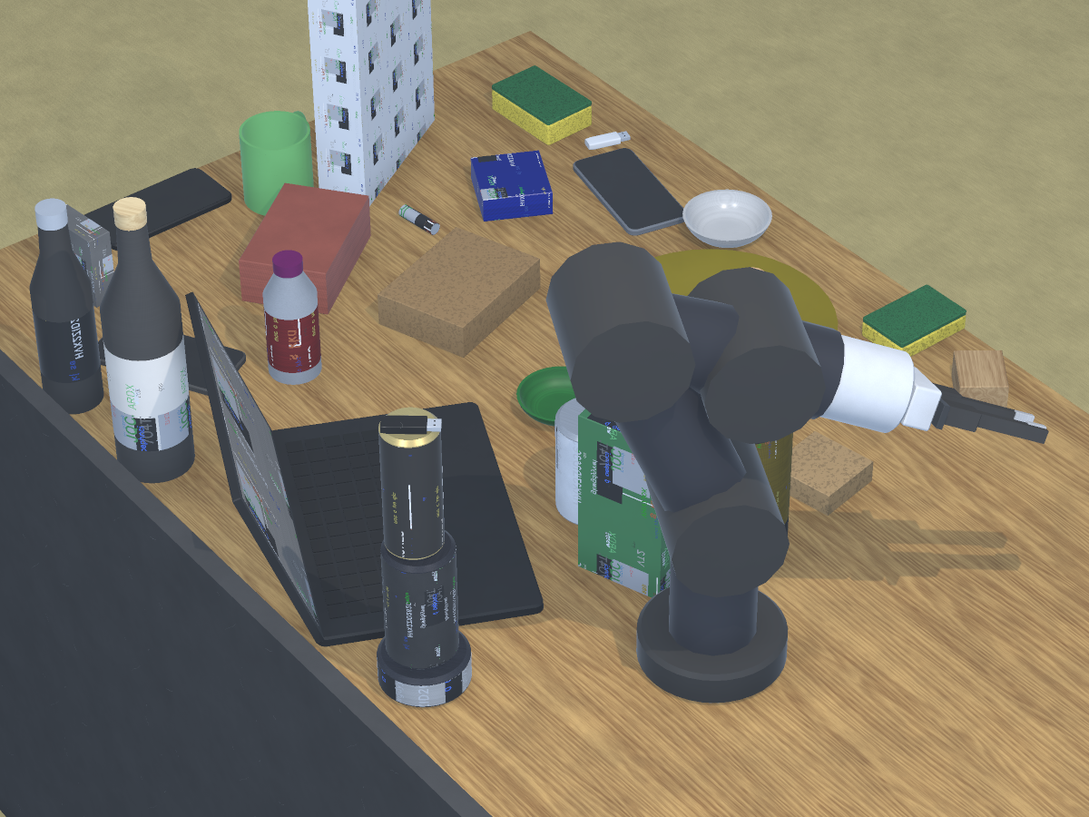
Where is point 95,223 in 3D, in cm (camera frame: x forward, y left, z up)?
(332.0, 46.4, 19.1)

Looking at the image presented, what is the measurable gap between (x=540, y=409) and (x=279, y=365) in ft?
0.881

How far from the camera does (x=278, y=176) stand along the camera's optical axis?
3.442 metres

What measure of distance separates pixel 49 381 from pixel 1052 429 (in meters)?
0.995

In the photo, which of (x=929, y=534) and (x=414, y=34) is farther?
(x=414, y=34)

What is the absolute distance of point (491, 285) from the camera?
3307mm

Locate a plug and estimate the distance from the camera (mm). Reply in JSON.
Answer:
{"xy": [606, 140], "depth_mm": 3572}

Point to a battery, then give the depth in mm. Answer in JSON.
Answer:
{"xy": [419, 220], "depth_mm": 3447}

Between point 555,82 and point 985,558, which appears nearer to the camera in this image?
point 985,558

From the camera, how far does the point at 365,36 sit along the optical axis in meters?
3.365

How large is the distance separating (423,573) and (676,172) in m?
0.887

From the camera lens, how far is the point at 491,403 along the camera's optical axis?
321.7cm

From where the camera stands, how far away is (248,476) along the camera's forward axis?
289.7 centimetres

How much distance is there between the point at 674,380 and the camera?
2.648 meters

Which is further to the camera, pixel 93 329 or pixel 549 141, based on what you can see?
pixel 549 141

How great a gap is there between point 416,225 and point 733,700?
2.624 ft

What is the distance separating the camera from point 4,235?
450.4 centimetres

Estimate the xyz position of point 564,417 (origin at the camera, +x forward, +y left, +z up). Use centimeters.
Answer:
(302.3, -1.8, -0.8)

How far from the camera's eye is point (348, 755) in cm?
275.3
